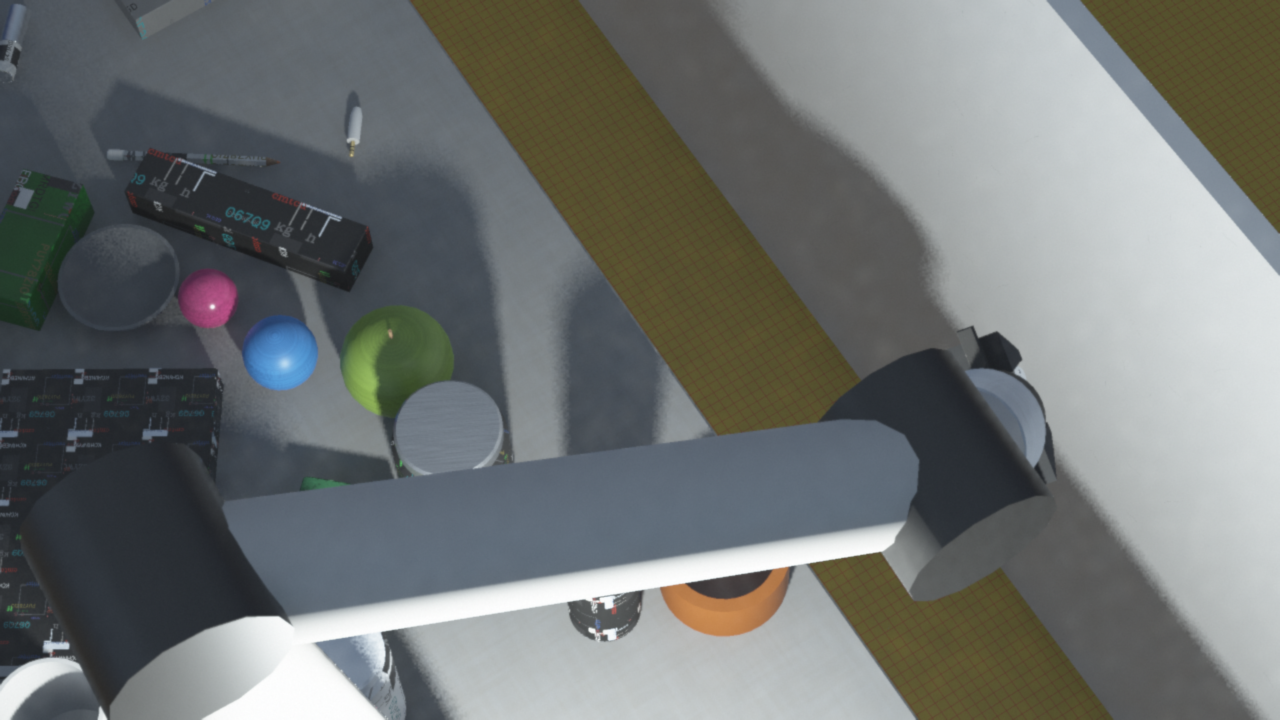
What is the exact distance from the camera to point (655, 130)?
282.8cm

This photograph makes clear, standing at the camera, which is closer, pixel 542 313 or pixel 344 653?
pixel 344 653

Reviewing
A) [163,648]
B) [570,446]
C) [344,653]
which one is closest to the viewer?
[163,648]

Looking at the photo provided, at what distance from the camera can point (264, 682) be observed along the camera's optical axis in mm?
1304

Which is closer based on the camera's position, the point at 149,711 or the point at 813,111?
the point at 149,711

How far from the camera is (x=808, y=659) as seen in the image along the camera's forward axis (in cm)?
188.7

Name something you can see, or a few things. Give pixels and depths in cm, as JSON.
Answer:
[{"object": "bowl", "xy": [118, 277], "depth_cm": 203.9}, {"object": "box", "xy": [38, 243], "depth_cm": 200.7}]

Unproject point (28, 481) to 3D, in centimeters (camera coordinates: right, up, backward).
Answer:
(-45.0, -8.9, -193.4)

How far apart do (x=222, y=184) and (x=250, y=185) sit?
22 mm

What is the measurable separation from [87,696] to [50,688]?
0.093ft

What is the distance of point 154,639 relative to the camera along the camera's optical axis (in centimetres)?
117.5

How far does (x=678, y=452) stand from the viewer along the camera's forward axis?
1.342 m

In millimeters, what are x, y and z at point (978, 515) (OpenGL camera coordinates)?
(176, -81, -1368)

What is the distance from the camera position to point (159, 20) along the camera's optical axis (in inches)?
84.14

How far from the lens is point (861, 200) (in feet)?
7.917

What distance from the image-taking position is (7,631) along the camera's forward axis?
188.0cm

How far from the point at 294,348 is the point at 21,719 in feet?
1.098

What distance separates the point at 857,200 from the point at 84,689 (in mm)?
913
